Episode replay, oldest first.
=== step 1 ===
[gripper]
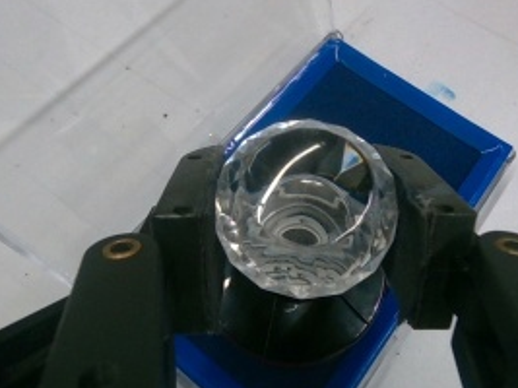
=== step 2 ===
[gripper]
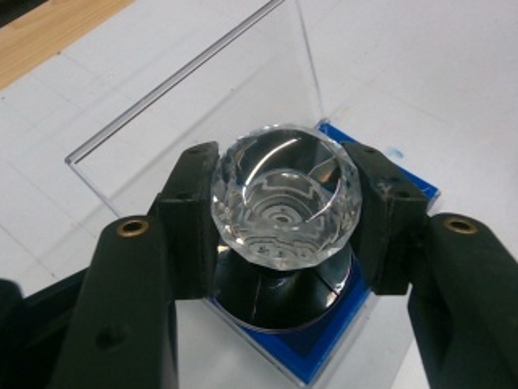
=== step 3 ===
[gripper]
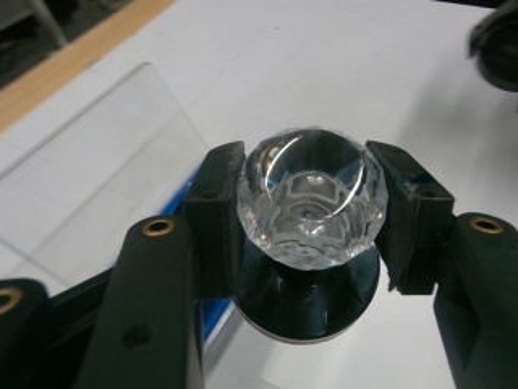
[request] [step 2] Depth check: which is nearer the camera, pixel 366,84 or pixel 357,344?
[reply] pixel 357,344
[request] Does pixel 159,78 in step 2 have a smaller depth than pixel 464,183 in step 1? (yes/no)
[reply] No
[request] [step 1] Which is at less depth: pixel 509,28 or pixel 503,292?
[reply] pixel 503,292
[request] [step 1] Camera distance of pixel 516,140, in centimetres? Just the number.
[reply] 17.2
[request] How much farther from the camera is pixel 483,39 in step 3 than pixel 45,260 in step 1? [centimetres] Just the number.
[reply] 6.5
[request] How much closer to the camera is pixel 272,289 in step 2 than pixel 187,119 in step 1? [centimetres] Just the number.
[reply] 7.1
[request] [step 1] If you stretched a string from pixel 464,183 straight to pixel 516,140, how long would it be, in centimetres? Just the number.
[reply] 4.7
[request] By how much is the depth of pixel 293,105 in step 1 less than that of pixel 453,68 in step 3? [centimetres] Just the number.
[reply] 18.6
